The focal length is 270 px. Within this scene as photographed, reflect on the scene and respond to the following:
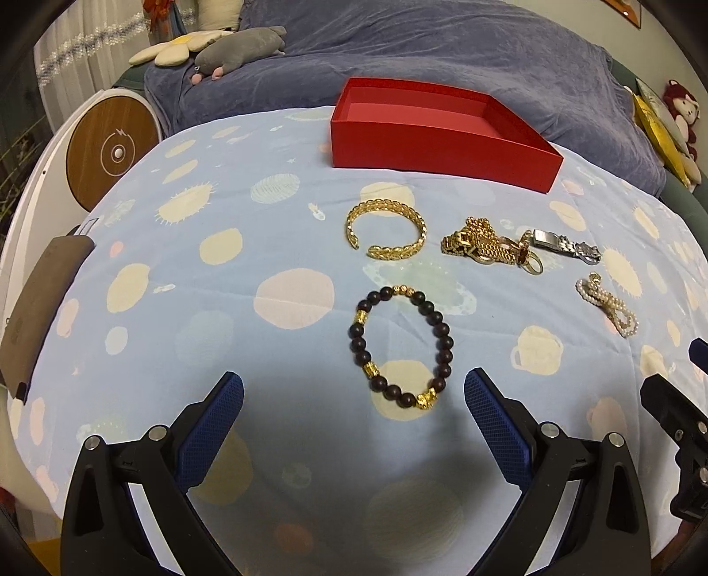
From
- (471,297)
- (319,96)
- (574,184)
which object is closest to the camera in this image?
(471,297)

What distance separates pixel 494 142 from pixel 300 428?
0.887 ft

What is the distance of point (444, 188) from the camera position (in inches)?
8.84

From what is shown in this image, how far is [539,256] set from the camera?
0.601 feet

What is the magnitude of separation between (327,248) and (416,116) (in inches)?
11.85

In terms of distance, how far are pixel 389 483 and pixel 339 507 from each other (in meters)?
0.026

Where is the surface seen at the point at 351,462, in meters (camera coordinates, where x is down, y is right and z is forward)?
(0.076, -0.002, 0.111)

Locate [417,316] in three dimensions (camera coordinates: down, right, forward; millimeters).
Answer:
(10, 36, 155)

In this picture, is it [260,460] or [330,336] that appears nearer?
[260,460]

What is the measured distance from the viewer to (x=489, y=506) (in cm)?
9.3

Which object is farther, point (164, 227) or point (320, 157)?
point (320, 157)

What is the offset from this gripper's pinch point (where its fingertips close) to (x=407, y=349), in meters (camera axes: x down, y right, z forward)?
(-0.007, 0.028, 0.012)

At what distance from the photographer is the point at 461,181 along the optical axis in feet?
0.765

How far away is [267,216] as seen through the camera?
20.5 centimetres

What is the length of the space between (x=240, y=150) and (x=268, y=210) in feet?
0.490

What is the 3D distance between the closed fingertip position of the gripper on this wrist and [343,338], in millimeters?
22

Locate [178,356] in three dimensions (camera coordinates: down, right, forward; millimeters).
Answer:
(35, -107, 138)

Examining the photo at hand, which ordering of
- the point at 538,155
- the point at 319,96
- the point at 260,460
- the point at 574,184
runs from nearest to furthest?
the point at 260,460 → the point at 538,155 → the point at 574,184 → the point at 319,96

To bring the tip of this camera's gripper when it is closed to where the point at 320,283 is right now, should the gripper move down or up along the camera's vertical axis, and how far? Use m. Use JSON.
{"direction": "up", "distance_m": 0.043}

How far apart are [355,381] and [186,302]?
123 millimetres

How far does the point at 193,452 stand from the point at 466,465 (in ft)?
0.385

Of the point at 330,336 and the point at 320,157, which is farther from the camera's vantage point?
the point at 320,157

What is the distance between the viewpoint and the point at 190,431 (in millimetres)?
66

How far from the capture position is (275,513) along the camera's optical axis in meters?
0.095

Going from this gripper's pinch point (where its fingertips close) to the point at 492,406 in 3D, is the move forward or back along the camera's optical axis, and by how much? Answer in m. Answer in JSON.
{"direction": "back", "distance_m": 0.047}

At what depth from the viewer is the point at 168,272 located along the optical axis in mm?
174

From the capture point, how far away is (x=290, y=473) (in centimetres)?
10.7
